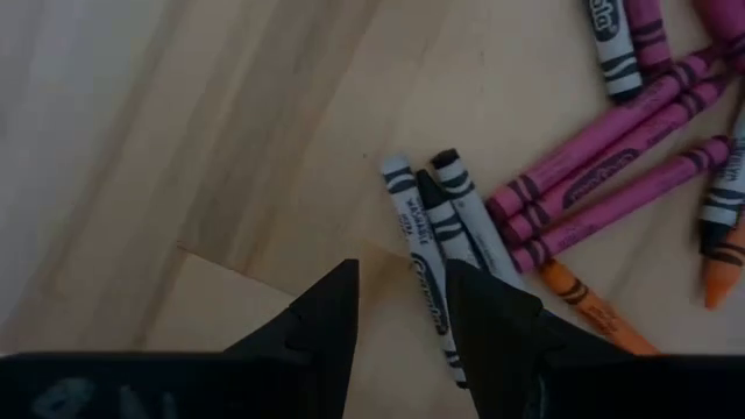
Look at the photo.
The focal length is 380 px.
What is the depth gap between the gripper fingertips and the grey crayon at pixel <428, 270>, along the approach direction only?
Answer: 0.008 metres.
